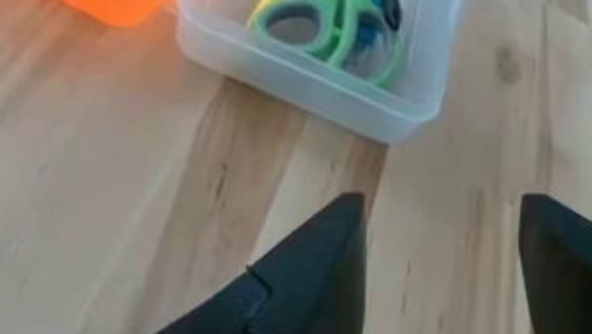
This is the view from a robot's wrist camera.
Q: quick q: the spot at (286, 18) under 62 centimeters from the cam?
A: Yes.
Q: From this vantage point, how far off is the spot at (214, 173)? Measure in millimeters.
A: 279 millimeters.
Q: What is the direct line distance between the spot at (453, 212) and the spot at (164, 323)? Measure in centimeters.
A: 14.6 centimeters.
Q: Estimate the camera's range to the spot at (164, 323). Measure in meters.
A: 0.238 meters.
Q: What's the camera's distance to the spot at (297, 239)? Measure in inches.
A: 3.5 inches.
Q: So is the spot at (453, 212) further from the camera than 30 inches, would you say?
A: No.
